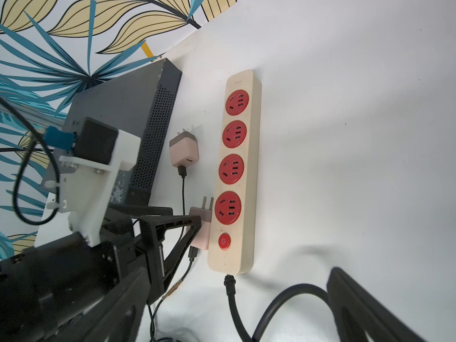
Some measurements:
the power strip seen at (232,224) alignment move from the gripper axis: left by 0.6 centimetres / down by 6.6 centimetres
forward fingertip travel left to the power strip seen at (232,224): 10.9 centimetres
